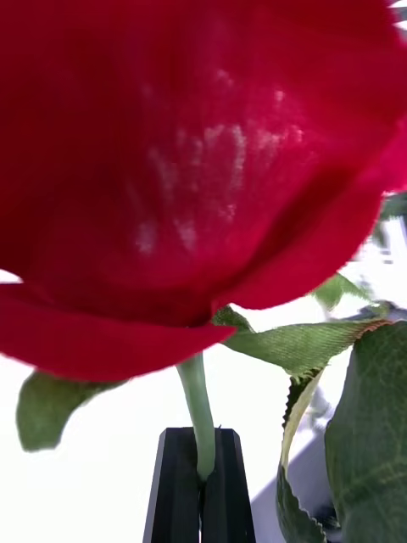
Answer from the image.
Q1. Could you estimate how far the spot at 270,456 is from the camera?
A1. 557mm

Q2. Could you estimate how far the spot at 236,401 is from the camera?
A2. 515mm

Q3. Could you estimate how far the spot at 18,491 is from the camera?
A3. 307mm

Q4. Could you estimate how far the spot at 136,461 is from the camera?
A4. 390mm

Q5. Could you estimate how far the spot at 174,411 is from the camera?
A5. 434mm

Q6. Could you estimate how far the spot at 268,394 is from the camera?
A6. 569mm

